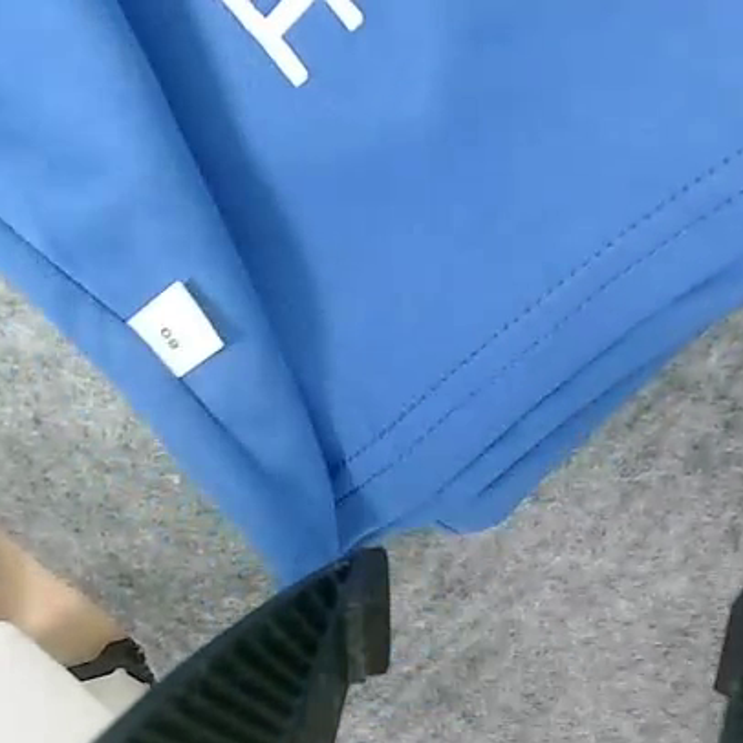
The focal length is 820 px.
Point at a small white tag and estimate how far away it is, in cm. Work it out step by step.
Position in the image: (178, 330)
Opposite edges: (152, 298), (203, 363)
Apparent size = sqrt((203 - 152)^2 + (363 - 298)^2) = 83 px
True size: about 1.7 cm
Distance = focal length * true size / apparent size = 820 * 1.7 / 83 = 16.8 cm
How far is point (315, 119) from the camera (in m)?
0.157
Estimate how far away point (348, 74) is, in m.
0.154
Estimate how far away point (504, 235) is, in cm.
16.5
